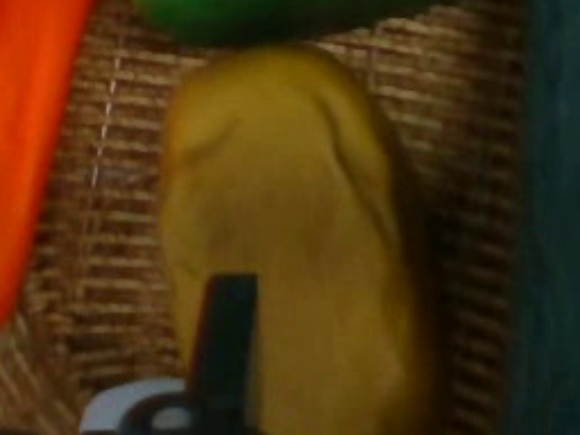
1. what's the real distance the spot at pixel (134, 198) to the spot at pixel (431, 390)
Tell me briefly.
Somewhere around 9.9 cm.
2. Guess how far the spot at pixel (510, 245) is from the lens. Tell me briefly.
It's roughly 29.0 cm from the lens.
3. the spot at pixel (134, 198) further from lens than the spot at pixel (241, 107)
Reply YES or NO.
YES
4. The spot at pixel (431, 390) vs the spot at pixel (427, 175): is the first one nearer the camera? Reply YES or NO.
YES
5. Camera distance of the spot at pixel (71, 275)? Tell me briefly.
The depth is 32.1 cm.
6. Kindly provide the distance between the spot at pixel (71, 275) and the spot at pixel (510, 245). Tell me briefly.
10.3 cm or so.
